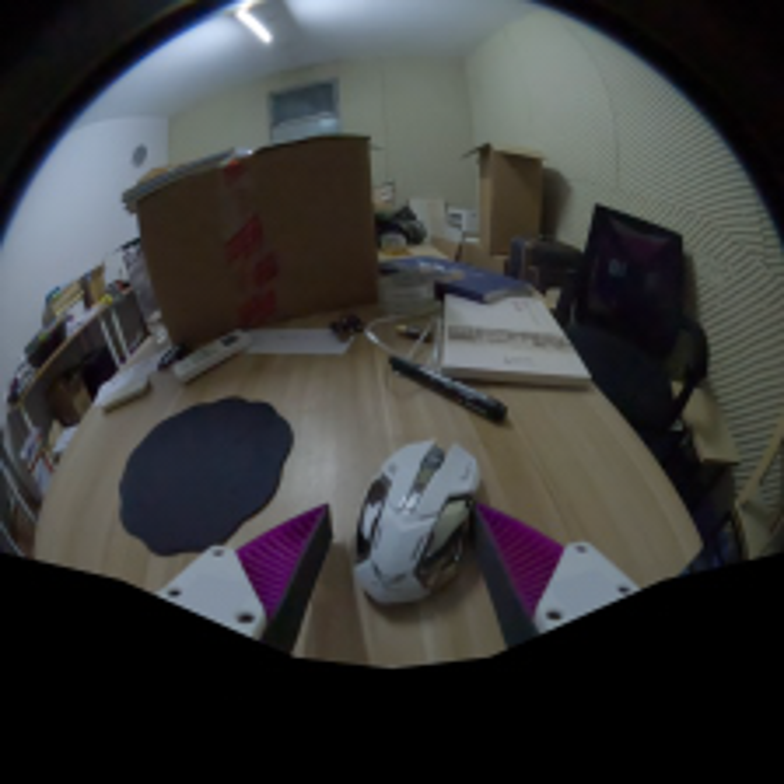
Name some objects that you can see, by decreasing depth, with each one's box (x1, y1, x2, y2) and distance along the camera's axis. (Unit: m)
cardboard box: [458, 238, 508, 273], 2.156 m
cardboard box: [466, 144, 542, 256], 1.513 m
black office chair: [504, 234, 584, 294], 1.467 m
clear plastic container: [382, 234, 406, 256], 0.892 m
blue book: [378, 256, 532, 304], 0.537 m
white paper sheet: [245, 329, 350, 357], 0.450 m
white remote control: [172, 329, 248, 382], 0.417 m
cardboard box: [136, 136, 378, 346], 0.412 m
white book: [441, 294, 592, 385], 0.369 m
black marker pen: [388, 357, 508, 424], 0.303 m
black mouse pad: [119, 399, 294, 556], 0.243 m
white computer mouse: [354, 441, 480, 606], 0.137 m

